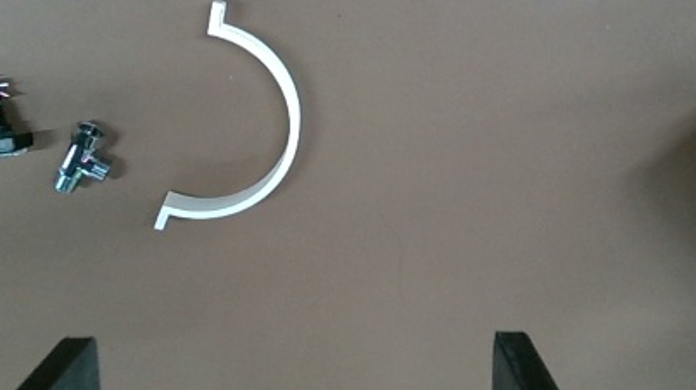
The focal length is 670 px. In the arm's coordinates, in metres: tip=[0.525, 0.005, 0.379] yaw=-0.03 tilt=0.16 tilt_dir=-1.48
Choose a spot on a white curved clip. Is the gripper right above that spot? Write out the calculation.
White curved clip: at (182, 206)
Spot straight below the gripper: (319, 57)
Error right in the picture ≈ -0.115 m
Error up in the picture ≈ -0.116 m
Picture right, in the arm's axes = (cos(yaw), sin(yaw)) = (cos(-0.03), sin(-0.03)) = (1.000, -0.030)
Picture up, in the arm's axes = (-sin(yaw), cos(yaw)) = (0.030, 1.000)
Move = error right * picture right + error up * picture up = -0.115 * (1.000, -0.030) + (-0.116) * (0.030, 1.000) = (-0.118, -0.113) m
Goal = tip + move = (0.525, 0.005) + (-0.118, -0.113) = (0.407, -0.108) m
Distance to move = sqrt((-0.118)^2 + (-0.113)^2) = 0.163 m
Lined up (within 0.02 m)? 0.163 >= 0.02, so no
